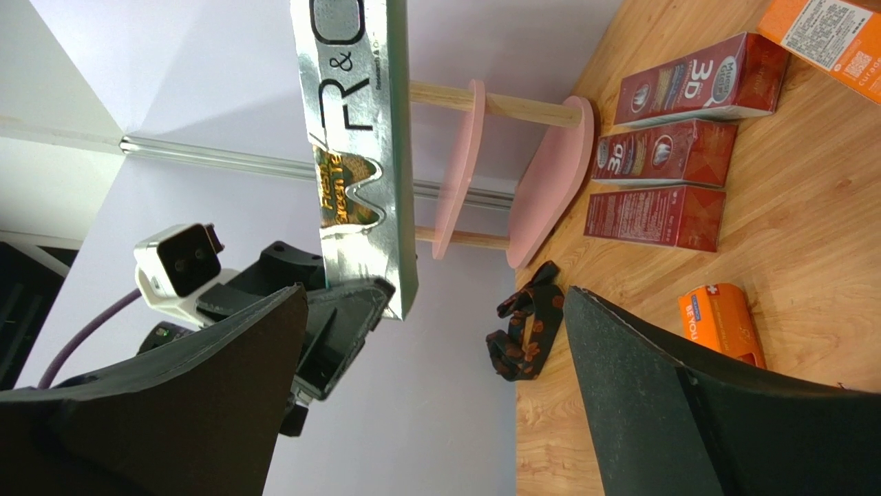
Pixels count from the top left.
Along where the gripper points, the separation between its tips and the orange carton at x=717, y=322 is 9.0 cm.
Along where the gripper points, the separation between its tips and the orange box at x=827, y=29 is 20.3 cm.
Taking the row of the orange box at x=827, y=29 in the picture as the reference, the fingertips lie below it.
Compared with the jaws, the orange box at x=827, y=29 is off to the right.
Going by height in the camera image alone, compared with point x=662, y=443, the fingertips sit higher.
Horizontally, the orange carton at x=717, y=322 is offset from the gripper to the right.
